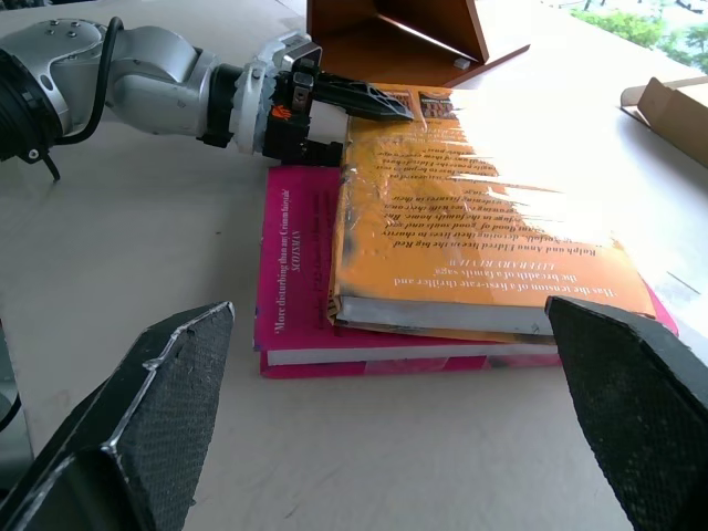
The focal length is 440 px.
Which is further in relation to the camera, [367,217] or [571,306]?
[367,217]

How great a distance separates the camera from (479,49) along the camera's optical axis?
0.472 meters

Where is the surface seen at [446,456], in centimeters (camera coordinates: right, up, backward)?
(4.6, -9.0, -20.5)

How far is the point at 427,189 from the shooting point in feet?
0.852

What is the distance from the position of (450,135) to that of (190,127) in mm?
177

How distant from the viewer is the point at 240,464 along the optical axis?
0.200m

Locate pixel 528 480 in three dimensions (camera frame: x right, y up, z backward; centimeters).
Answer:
(8.2, -9.9, -19.9)

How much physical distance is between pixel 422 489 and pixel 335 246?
122mm

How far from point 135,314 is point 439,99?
10.40 inches

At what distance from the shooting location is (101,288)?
0.262 metres

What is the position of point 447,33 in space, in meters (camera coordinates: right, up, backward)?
(0.110, 0.260, -0.487)

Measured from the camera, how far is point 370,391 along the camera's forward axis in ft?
0.732

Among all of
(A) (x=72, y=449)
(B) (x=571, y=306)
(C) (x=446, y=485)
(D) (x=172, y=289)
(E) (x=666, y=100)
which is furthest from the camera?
(E) (x=666, y=100)

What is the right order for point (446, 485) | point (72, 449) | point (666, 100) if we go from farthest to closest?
point (666, 100) > point (446, 485) > point (72, 449)

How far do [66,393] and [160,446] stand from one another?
0.635 feet

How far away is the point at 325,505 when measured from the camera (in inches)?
7.49

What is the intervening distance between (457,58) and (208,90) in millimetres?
322

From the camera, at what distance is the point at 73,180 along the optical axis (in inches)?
12.76

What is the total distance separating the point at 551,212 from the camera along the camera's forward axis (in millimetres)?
250

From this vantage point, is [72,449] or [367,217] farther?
[367,217]

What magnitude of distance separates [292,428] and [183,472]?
0.146m

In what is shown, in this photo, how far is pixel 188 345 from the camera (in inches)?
3.07
